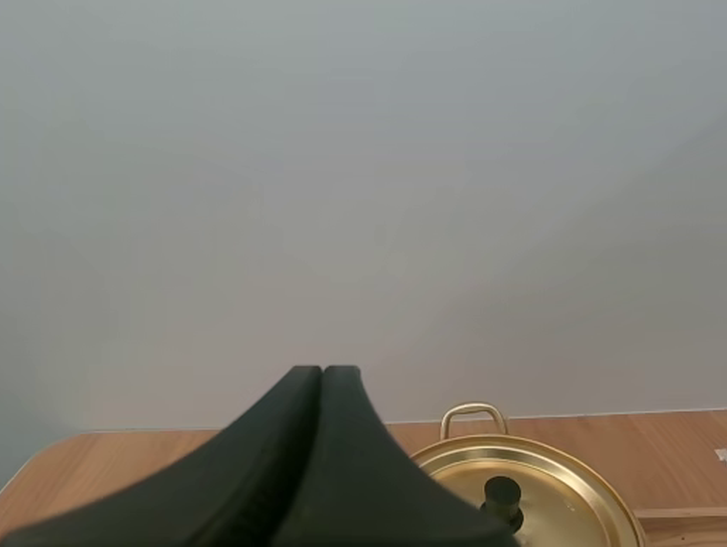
Query: Pick the farther one: the spot at (415, 421) or the spot at (301, 224). Answer in a sentence.
Result: The spot at (415, 421) is further.
Query: I'm trying to figure out if the spot at (107, 67) or the spot at (555, 344) is closer to the camera. Which? Answer in a sentence.
Result: The spot at (107, 67) is nearer.
Query: How far does the camera sit from the spot at (619, 406)? Round it. Answer in a sentence.
Result: It's roughly 56 centimeters from the lens.
